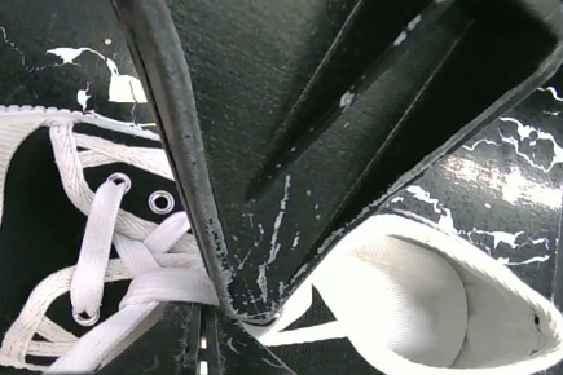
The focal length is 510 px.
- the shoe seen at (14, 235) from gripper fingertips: 6.9 centimetres
